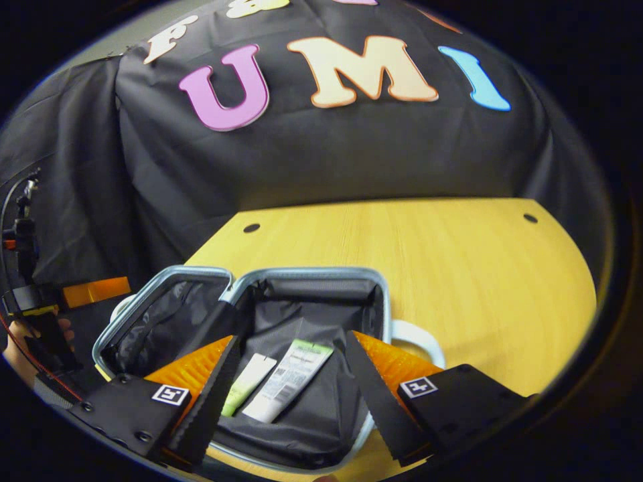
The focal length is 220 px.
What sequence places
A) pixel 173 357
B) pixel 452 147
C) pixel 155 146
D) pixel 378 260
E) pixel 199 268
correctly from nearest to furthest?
pixel 173 357 < pixel 199 268 < pixel 378 260 < pixel 452 147 < pixel 155 146

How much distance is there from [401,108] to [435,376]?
24.92 inches

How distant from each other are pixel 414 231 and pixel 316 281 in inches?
12.14

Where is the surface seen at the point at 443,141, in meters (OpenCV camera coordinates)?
(0.367, -0.321, 0.484)

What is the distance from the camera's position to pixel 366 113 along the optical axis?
0.47 m

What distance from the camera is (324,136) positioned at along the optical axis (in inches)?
20.70

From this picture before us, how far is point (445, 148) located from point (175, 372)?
72.3cm

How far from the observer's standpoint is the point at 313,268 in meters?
0.32

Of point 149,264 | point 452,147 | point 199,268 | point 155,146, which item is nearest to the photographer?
point 199,268

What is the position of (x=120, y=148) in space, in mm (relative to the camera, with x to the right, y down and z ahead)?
(-834, -479, 525)

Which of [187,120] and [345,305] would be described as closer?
[345,305]

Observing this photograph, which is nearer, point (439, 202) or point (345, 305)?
point (345, 305)

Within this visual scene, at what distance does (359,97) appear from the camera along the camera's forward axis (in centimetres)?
44.5

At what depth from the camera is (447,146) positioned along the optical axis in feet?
1.61

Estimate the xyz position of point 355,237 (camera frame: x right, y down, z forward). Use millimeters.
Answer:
(82, -10, 512)

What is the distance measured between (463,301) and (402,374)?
29.5 centimetres

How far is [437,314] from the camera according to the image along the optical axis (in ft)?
0.94

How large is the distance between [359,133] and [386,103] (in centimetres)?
13.6

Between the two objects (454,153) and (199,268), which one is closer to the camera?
(199,268)

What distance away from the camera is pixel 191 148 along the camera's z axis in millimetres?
559

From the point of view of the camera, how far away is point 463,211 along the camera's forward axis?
0.54 metres

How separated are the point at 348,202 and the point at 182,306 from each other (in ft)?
1.89

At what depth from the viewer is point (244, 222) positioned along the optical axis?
2.248 feet
